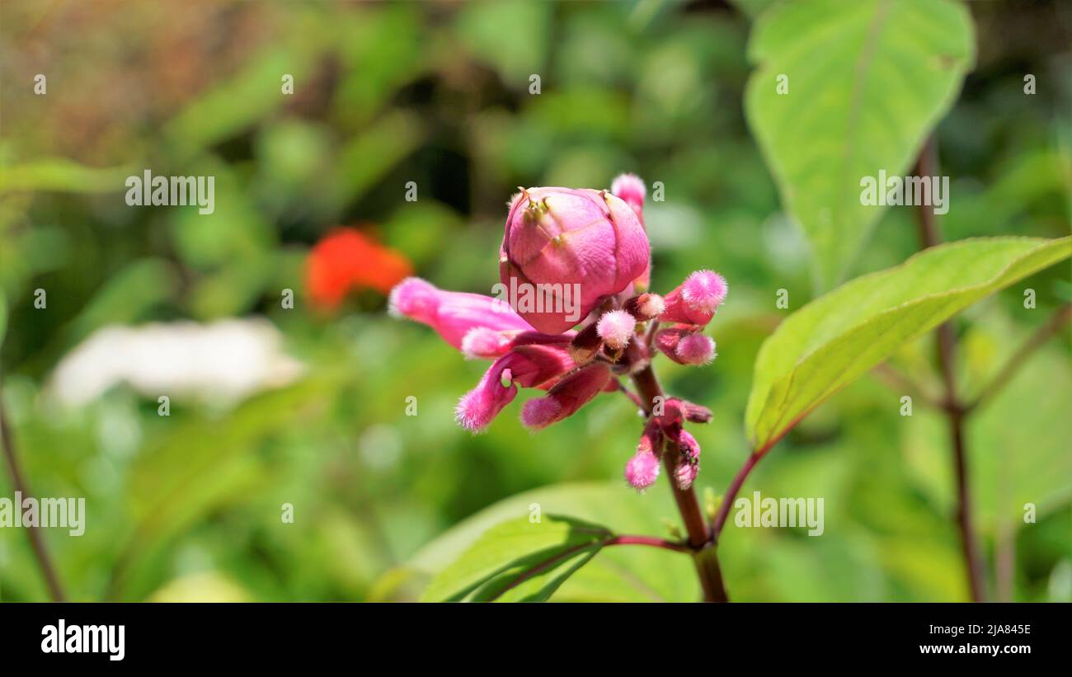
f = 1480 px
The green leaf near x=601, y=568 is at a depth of 319 millimetres.
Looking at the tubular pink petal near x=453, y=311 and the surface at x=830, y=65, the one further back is the surface at x=830, y=65.
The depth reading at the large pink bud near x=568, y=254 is 251 millimetres.
